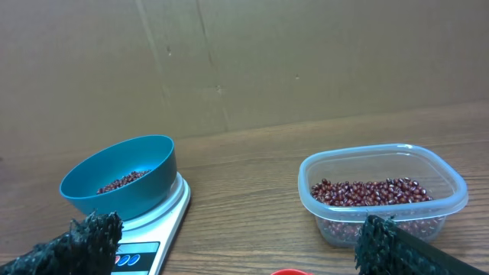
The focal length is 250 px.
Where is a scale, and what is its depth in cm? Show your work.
Pixel: (150, 230)
Edge pixels: (133, 218), (174, 236)
Size in the image = sqrt((174 - 133)^2 + (236 - 218)^2) = 45 px
Actual size: about 6.4 cm
Depth = focal length * actual size / size in the image = 250 * 6.4 / 45 = 35.6 cm
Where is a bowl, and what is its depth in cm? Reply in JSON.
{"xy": [145, 153], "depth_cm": 44.9}
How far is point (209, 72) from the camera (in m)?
0.599
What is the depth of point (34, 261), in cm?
6.0
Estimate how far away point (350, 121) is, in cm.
56.9
